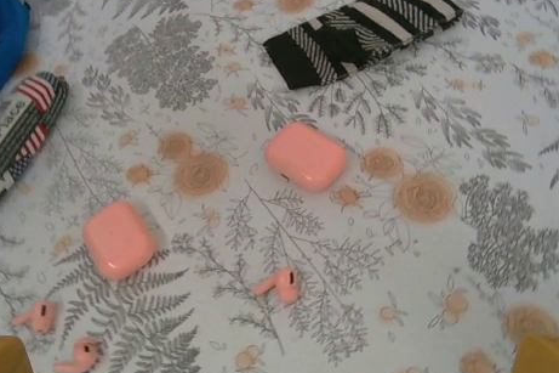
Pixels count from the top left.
- Numbering the items starting from the image's right edge, which gets number 1, the black-and-white striped sock seen at (x=365, y=23) or the patterned roll?
= the black-and-white striped sock
- Hand placement for shoving the black-and-white striped sock seen at (x=365, y=23) toward the gripper: right or left side of it, from the camera's view?
= right
- Sorting the black-and-white striped sock seen at (x=365, y=23) and the patterned roll by pixel row counted from the top, smallest first, which ends up first in the list: the black-and-white striped sock seen at (x=365, y=23) or the patterned roll?
= the black-and-white striped sock
- If the photo were read like a map with north at the top, which of the patterned roll or the black-and-white striped sock seen at (x=365, y=23) would be further south?
= the patterned roll
- Which half of a non-mirrored copy of this photo contains the patterned roll, right or left?
= left
